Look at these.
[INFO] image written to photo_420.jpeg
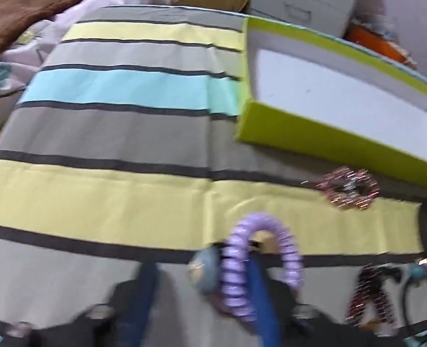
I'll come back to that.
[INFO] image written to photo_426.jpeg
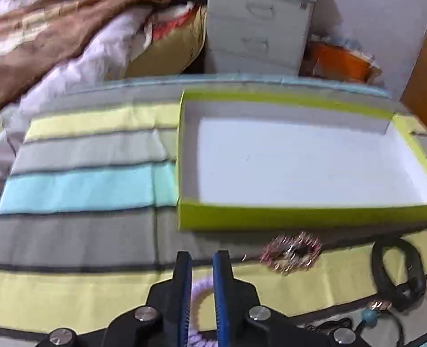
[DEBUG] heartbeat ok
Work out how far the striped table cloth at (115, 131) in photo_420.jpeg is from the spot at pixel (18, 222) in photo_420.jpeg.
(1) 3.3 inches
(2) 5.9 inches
1
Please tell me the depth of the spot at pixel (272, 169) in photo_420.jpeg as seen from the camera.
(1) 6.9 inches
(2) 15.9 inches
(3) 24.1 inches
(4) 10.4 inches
1
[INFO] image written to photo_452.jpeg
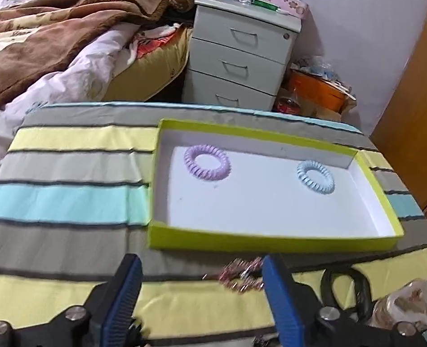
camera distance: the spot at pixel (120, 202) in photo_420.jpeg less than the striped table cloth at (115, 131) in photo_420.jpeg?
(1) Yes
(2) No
1
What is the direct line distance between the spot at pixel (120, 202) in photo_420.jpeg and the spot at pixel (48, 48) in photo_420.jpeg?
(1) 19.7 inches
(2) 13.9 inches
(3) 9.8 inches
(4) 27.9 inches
2
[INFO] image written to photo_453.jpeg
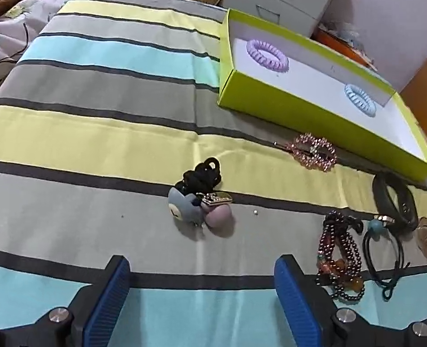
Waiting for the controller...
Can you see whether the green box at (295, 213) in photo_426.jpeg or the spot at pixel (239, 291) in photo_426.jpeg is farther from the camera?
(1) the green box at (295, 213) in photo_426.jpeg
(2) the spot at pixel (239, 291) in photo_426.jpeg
1
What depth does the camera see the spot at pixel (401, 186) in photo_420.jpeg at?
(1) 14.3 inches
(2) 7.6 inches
2
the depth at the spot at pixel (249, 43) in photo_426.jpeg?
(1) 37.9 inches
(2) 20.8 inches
1
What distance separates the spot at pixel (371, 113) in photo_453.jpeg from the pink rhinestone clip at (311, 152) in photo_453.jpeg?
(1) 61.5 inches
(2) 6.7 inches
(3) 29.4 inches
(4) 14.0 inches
2
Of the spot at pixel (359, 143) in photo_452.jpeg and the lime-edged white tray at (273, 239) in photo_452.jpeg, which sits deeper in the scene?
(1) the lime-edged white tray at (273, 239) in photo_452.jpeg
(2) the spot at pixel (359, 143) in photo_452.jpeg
2
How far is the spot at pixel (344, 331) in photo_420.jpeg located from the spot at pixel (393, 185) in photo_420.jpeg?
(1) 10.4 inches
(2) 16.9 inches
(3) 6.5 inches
3
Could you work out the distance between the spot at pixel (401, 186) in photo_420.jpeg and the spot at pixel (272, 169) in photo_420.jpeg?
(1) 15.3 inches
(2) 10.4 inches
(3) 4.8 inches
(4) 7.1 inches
3
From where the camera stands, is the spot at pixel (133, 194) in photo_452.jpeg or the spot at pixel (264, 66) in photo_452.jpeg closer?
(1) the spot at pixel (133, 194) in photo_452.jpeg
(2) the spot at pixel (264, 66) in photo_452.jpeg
1
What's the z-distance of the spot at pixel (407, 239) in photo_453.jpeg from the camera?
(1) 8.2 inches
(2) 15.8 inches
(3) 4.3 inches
1
